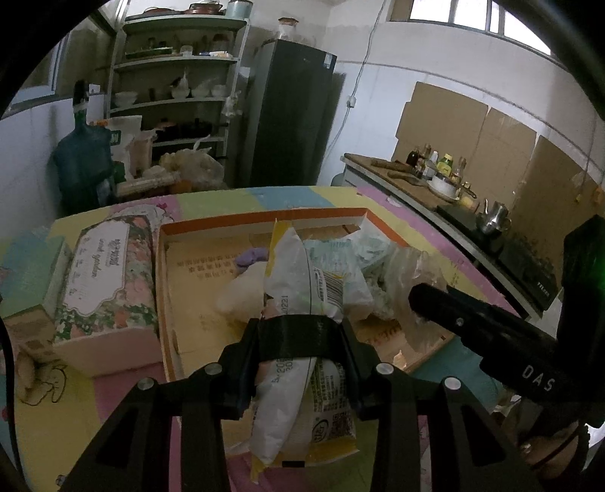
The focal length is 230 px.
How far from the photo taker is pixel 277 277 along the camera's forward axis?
101 millimetres

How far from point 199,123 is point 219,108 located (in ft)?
0.703

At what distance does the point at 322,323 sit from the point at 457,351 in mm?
213

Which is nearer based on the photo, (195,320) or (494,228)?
(195,320)

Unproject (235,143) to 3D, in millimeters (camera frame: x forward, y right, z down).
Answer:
(1776, -567, -1048)

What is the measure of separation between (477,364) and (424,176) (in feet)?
4.268

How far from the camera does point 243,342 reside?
9.2 cm

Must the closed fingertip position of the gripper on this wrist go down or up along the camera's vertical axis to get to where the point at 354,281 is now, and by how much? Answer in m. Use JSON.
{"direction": "up", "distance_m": 0.021}

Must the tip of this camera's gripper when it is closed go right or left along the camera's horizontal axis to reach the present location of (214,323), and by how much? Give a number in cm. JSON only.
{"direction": "left", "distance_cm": 7.1}

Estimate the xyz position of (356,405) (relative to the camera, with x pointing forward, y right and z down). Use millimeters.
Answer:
(70, 20, 50)

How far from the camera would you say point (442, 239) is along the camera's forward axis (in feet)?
1.371

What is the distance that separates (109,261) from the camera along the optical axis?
5.11 inches

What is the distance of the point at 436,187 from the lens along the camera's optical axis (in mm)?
939

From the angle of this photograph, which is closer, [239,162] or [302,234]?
[302,234]

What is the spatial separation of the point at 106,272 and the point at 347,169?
1225 mm

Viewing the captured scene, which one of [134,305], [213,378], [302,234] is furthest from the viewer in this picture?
[302,234]

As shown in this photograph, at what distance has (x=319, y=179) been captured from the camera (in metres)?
2.187

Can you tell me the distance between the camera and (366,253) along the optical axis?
0.776 feet

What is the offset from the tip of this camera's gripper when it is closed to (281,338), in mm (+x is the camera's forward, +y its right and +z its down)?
(-43, -7, -6)

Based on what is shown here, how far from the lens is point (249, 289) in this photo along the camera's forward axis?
6.50 inches

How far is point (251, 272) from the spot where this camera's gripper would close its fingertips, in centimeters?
7.3

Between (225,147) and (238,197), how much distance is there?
5.344 feet

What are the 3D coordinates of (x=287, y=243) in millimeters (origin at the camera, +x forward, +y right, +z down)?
(108, -6, -9)

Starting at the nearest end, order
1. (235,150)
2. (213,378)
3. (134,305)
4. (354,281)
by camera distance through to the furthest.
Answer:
(213,378)
(134,305)
(354,281)
(235,150)

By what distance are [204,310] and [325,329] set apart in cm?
13.4

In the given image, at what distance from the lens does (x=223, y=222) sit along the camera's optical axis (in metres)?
0.252

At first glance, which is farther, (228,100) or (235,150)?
(235,150)
